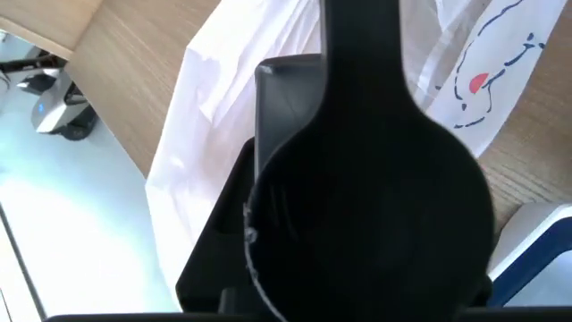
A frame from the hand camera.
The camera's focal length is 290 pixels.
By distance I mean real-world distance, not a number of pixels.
direct distance the spot at column 136, row 302–the spot at column 44, row 193 = 3 feet.
range to the spot at column 155, row 278 = 4 feet.
distance the spot at column 19, row 121 to the spot at column 122, row 239 = 5 feet.
z offset the spot at column 85, row 165 from the spot at column 136, row 302 = 1 foot.
the spot at column 122, row 239 camera range = 4 feet.
